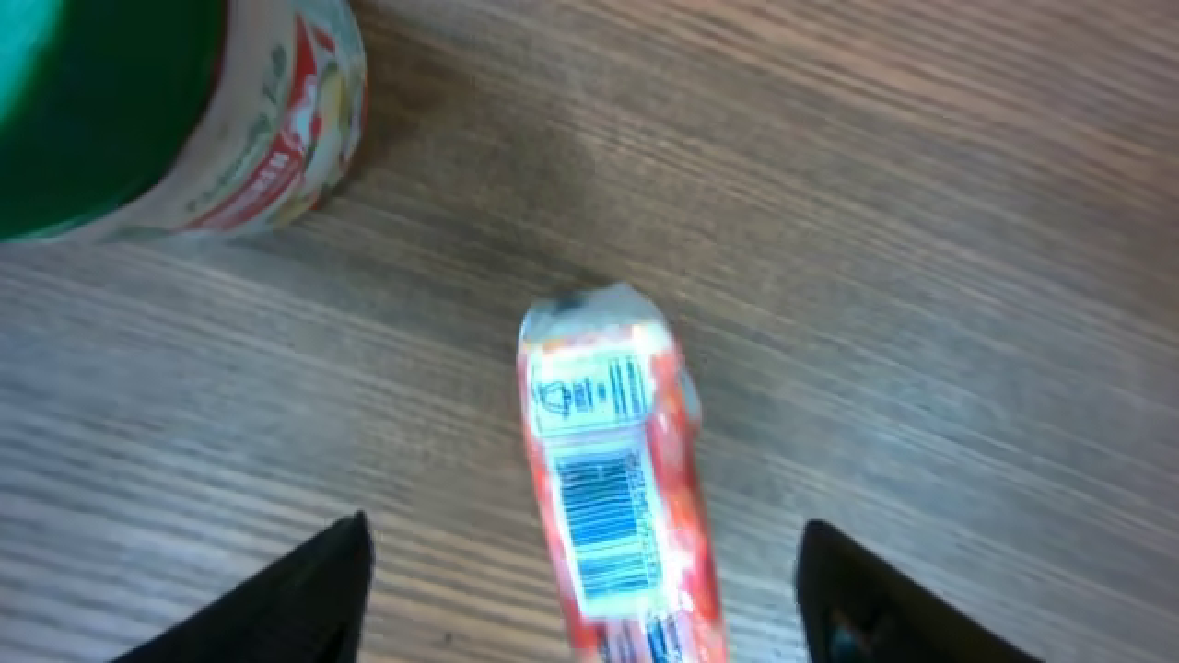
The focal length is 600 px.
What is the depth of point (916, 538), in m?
0.156
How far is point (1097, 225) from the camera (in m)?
0.143
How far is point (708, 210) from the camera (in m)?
0.139
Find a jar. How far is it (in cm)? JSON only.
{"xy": [175, 100], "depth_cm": 6.8}
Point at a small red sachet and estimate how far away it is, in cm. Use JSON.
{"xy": [612, 483], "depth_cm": 8.4}
